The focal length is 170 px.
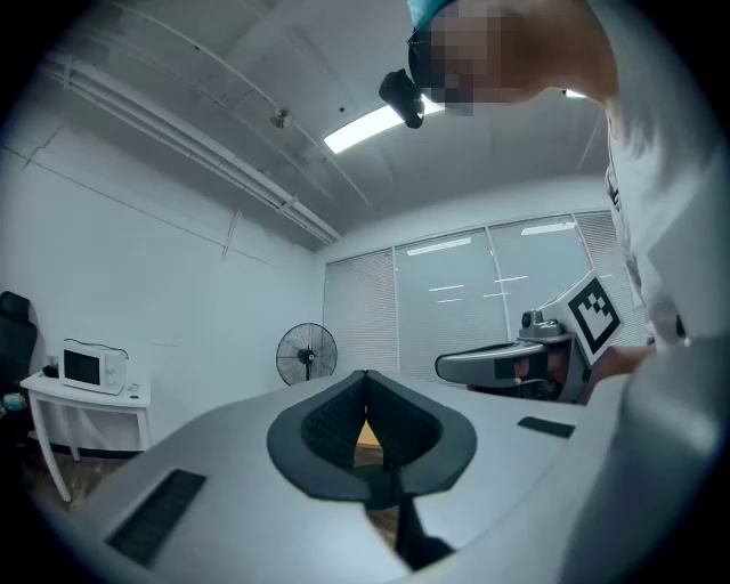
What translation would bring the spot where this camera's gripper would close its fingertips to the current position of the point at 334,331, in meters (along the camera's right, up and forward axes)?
(-0.426, -0.509, 2.205)

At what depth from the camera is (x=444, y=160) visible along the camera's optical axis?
2.040m

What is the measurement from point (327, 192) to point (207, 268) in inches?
74.98

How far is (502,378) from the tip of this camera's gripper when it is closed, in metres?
0.110

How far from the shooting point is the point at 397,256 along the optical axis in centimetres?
211.7

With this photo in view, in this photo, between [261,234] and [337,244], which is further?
[337,244]

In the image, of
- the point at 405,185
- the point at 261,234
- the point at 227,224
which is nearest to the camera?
the point at 227,224

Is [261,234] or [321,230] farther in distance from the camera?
[321,230]

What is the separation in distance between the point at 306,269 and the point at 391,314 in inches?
60.95

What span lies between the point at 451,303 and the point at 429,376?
0.801m

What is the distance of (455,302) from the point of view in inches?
66.11

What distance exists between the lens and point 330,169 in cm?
234.5

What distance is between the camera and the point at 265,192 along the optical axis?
5.338 feet

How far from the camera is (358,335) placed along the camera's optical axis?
2130mm

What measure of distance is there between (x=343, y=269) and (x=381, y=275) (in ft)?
1.995

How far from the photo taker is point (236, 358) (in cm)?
157.2

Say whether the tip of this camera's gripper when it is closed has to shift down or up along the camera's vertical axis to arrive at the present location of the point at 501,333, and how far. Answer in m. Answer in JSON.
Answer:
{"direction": "down", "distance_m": 0.367}

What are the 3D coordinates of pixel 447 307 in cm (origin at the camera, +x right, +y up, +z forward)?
(86.7, -17.8, 170.9)

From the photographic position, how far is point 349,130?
3.893 feet

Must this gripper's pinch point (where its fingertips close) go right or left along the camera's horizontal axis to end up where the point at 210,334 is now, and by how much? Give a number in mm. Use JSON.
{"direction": "left", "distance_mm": 1572}

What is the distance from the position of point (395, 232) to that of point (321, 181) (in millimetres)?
1411

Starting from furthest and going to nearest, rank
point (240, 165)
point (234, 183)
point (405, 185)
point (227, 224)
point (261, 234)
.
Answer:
point (405, 185), point (261, 234), point (227, 224), point (234, 183), point (240, 165)

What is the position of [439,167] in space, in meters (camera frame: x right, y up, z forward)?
(1.084, 1.802, 2.085)

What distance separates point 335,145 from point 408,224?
1267mm

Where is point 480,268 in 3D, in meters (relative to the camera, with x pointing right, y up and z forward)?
(1.217, 0.232, 1.616)

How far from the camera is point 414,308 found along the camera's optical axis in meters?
1.878

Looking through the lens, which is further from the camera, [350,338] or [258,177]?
[350,338]
